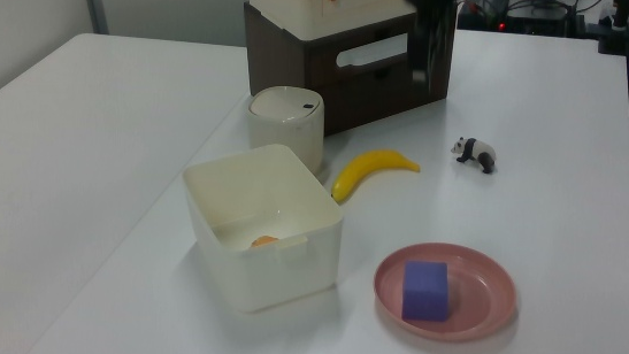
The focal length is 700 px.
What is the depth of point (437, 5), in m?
0.86
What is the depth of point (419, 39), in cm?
86.0
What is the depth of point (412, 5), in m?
0.87
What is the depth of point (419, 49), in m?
0.87
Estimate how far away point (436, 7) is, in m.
0.86
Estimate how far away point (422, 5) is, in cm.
86.0
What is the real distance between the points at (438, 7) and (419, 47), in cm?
5.2
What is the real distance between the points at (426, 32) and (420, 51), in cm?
2.4
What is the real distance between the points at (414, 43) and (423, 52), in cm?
1.6
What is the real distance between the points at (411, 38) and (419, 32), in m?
0.01
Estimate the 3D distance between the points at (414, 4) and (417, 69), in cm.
8.0
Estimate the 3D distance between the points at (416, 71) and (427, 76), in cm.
3.3
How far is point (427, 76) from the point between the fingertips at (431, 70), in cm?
5.7
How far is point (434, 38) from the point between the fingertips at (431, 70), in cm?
7.4
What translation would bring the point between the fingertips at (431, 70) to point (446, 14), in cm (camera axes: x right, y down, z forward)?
0.4, -6.1, -6.1
